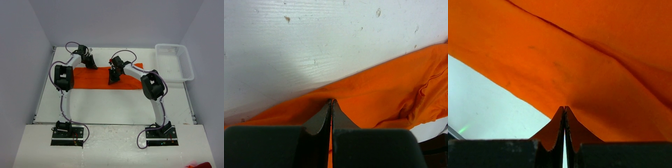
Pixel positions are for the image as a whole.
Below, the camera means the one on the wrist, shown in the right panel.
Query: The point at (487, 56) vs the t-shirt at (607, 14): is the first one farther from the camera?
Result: yes
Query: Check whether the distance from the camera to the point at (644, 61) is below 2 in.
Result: no
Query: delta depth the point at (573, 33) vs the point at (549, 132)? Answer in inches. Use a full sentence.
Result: Relative to the point at (549, 132), the point at (573, 33) is further back by 1.4 in.
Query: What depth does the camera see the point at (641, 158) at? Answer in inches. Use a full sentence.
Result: The point at (641, 158) is at a depth of 1.2 in.
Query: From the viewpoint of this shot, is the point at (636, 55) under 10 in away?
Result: yes
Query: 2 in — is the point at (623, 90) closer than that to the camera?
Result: no
